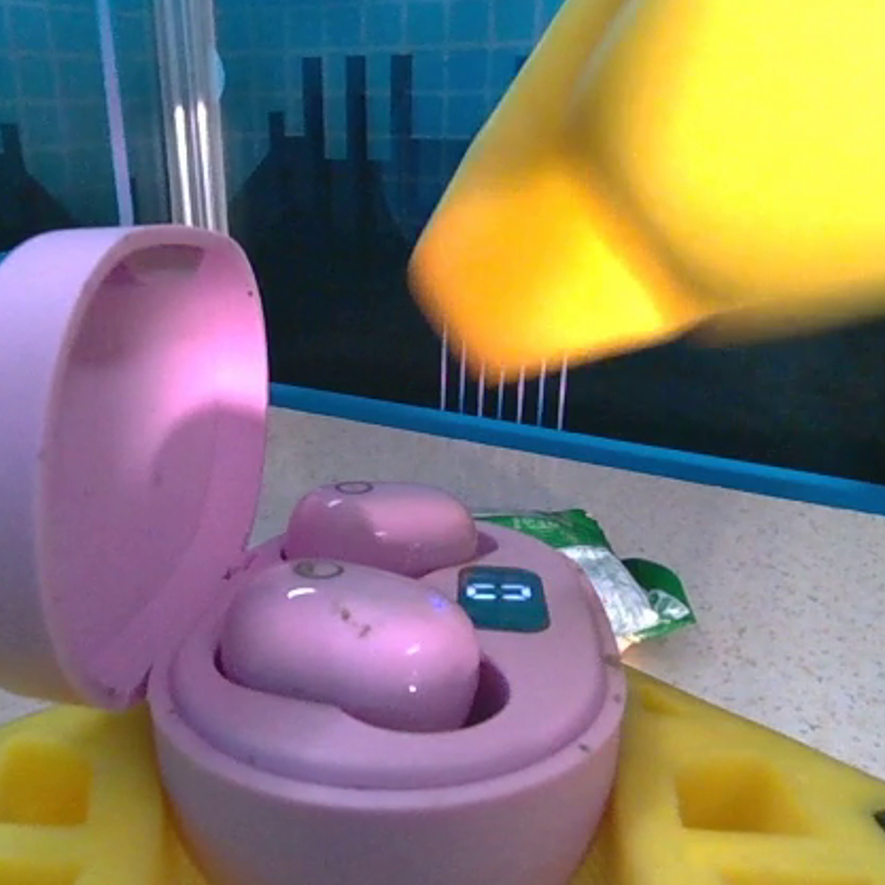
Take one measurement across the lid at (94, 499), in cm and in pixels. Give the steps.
Actual size ≈ 3.5 cm
Opposite edges: (80, 702), (113, 228)
Size in pixels = √((113 - 80)² + (702 - 228)²) = 475 px
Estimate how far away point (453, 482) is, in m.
0.606
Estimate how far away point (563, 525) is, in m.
0.464
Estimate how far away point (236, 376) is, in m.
0.102
